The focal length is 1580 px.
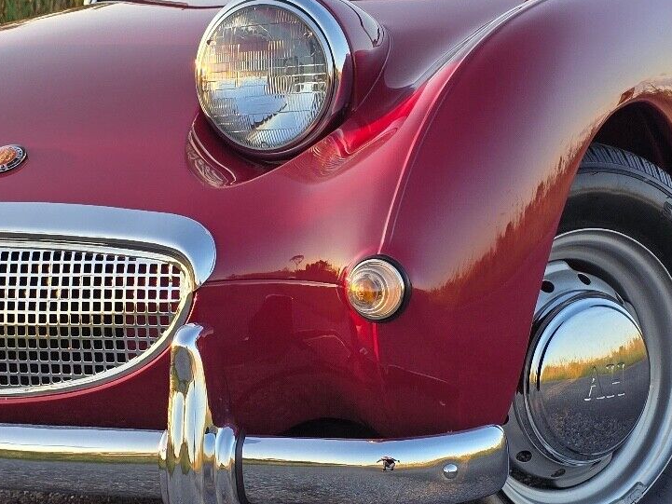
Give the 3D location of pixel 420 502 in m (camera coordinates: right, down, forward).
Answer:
(0.11, 0.33, 2.10)

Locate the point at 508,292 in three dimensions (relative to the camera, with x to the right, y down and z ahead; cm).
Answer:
(24, 6, 221)

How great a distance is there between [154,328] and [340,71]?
1.49ft

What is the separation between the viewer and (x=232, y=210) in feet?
7.26

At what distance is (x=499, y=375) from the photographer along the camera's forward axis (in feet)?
7.25

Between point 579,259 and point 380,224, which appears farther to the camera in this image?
point 579,259

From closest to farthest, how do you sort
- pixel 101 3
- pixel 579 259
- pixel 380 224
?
1. pixel 380 224
2. pixel 579 259
3. pixel 101 3

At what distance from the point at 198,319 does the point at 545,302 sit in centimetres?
58

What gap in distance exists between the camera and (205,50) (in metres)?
2.34

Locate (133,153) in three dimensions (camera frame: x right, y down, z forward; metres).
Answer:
(-0.30, -0.15, 2.33)

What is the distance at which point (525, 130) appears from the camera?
88.6 inches

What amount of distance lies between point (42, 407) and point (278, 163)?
489 mm

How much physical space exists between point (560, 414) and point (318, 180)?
55 centimetres

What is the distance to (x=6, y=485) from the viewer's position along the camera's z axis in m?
2.19

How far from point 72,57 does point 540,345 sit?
930mm

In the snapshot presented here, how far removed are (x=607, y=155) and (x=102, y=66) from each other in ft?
2.71

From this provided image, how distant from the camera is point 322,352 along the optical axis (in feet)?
7.06

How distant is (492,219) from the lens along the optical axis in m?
2.19

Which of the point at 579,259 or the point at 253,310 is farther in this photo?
the point at 579,259

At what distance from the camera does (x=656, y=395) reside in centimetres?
270

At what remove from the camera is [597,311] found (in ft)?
8.07

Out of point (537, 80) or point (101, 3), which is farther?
point (101, 3)

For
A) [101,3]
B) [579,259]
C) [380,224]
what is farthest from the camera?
[101,3]
